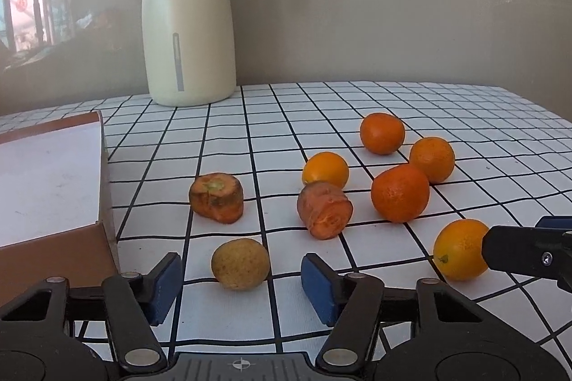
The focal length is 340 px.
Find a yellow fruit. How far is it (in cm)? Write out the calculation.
Position in the image: (240, 264)
Endpoints: (210, 264), (269, 264)
Apparent size = 269 - 210 = 59 px
Real size ≈ 2.9 cm
Depth = focal length * real size / apparent size = 340 * 2.9 / 59 = 16.7 cm
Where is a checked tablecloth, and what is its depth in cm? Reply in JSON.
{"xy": [422, 119], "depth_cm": 37.6}
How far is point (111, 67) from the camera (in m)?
0.56
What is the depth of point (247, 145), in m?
0.33
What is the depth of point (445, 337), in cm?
6.0
